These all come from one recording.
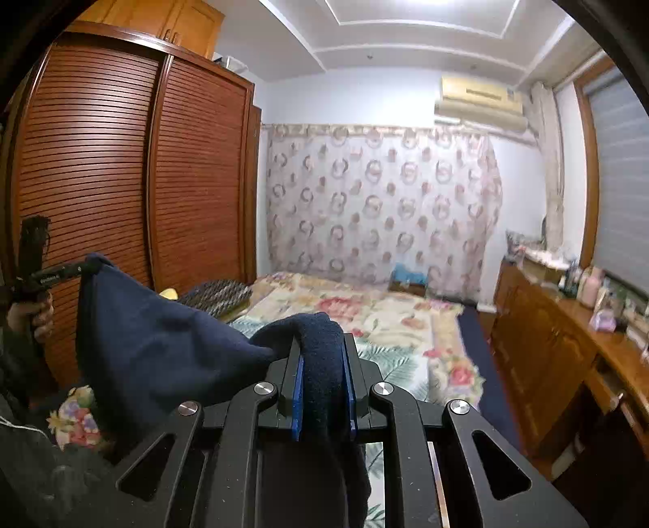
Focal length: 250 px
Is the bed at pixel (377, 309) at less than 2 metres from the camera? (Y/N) Y
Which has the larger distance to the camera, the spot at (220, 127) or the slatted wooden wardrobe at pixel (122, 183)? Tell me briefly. The spot at (220, 127) sits farther back.
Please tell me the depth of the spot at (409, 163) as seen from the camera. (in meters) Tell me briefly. Roughly 2.02 metres.
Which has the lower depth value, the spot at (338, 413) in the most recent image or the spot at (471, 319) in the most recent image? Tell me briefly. The spot at (338, 413) in the most recent image is nearer the lens.
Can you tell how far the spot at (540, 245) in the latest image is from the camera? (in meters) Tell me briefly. About 1.58 metres.
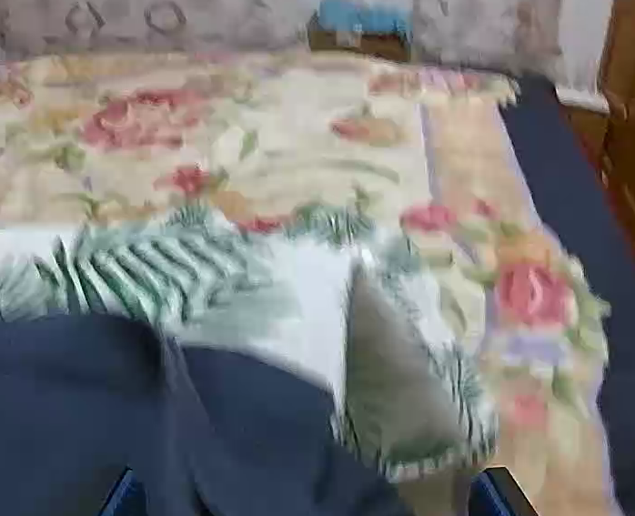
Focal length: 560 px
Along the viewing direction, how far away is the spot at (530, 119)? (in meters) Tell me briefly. 1.17 metres or so.
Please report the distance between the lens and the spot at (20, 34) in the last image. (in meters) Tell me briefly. The spot at (20, 34) in the last image sits about 1.97 metres away.
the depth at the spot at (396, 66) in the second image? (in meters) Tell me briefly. Maybe 1.35 metres.
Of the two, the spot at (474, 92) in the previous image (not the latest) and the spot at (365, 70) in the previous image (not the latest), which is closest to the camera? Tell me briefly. Closer: the spot at (474, 92) in the previous image (not the latest)
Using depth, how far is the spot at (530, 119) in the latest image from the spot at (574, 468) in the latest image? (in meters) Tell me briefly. My estimate is 0.87 metres.
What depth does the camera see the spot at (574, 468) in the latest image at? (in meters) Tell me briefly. Its depth is about 0.49 metres.
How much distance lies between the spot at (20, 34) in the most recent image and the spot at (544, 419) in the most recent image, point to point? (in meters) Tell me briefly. approx 2.28 metres
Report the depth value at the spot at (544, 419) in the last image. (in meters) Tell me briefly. Close to 0.54 metres.
